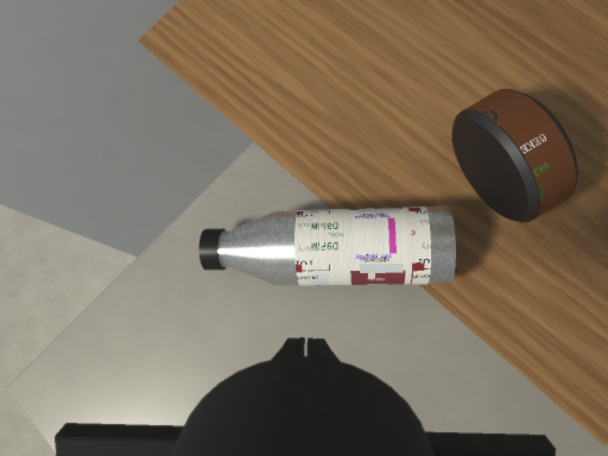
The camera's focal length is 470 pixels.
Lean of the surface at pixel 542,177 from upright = 52°
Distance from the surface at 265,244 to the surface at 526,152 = 16.7 cm
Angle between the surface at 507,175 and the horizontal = 90°
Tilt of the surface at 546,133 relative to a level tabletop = 10°
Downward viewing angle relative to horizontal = 74°
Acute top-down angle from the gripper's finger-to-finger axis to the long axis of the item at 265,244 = 1°
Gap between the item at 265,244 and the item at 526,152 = 3.2 cm
